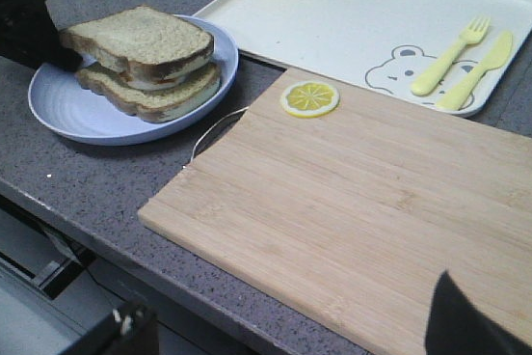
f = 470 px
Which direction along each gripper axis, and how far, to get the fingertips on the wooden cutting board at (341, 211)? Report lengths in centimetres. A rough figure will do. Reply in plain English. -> Shift 4 cm right, 7 cm down and 26 cm forward.
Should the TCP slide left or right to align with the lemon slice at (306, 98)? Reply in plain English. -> right
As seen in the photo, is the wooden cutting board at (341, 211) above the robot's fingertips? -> Yes.
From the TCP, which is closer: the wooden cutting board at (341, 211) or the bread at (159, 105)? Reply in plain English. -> The closer one is the wooden cutting board.
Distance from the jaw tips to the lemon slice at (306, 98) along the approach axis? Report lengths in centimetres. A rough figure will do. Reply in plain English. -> The lemon slice at (306, 98) is 38 cm ahead.
